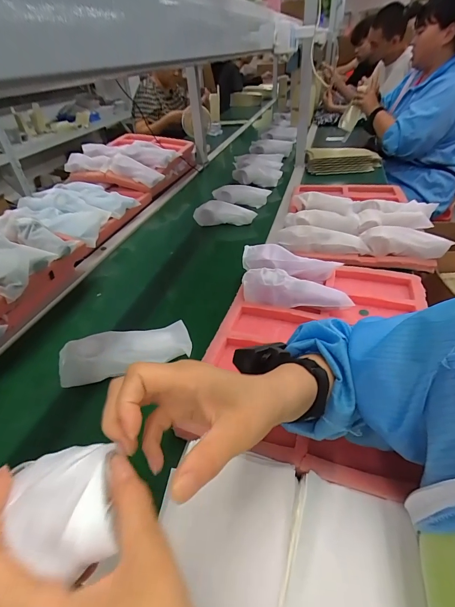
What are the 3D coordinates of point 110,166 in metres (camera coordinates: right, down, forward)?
(-0.398, -0.468, 1.064)

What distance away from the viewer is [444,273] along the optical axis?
1.089m

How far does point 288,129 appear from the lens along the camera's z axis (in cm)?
157.5

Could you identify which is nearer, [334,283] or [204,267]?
[334,283]

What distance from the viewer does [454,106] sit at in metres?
1.124

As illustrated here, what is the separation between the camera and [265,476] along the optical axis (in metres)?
0.340

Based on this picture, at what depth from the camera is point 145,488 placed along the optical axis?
182 millimetres

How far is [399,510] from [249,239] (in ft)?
2.501

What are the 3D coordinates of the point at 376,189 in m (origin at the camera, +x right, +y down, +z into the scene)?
(0.475, -0.362, 0.994)

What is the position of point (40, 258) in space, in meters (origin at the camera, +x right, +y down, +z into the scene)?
(-0.370, -0.089, 0.616)

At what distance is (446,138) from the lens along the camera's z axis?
1190 millimetres

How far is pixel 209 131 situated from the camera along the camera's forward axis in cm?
174.1

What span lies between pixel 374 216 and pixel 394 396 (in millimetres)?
588

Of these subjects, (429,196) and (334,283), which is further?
(429,196)

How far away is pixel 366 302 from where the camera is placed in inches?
22.51

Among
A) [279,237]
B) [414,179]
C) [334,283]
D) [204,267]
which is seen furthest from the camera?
[414,179]

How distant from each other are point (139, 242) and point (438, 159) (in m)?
1.231

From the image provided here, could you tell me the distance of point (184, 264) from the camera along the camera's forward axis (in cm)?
98.8

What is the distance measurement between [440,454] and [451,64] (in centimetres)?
154.0

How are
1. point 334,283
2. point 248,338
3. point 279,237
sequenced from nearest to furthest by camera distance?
point 248,338 < point 334,283 < point 279,237

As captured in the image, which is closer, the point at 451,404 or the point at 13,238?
the point at 451,404

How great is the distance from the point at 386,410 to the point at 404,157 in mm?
1317

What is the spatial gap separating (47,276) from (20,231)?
0.127 meters
